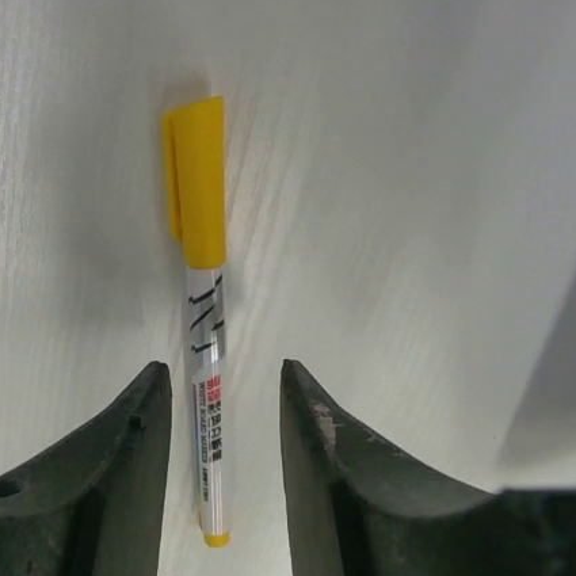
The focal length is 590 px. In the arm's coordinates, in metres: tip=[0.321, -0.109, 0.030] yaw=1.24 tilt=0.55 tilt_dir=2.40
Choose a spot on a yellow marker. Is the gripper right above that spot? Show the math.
Yellow marker: pixel (191, 122)
Spot straight below the gripper: (212, 349)
Error right in the picture ≈ -0.004 m
Error up in the picture ≈ 0.061 m
Picture right, in the arm's axes = (cos(yaw), sin(yaw)) = (cos(1.24), sin(1.24)) = (0.325, 0.946)
Picture up, in the arm's axes = (-sin(yaw), cos(yaw)) = (-0.946, 0.325)
Move = error right · picture right + error up · picture up = -0.004 · (0.325, 0.946) + 0.061 · (-0.946, 0.325) = (-0.059, 0.016) m
New position = tip + move = (0.321, -0.109) + (-0.059, 0.016) = (0.262, -0.093) m
Distance to move = √((-0.059)² + 0.016²) = 0.061 m
Lined up (within 0.02 m)? 0.061 ≥ 0.02, so no
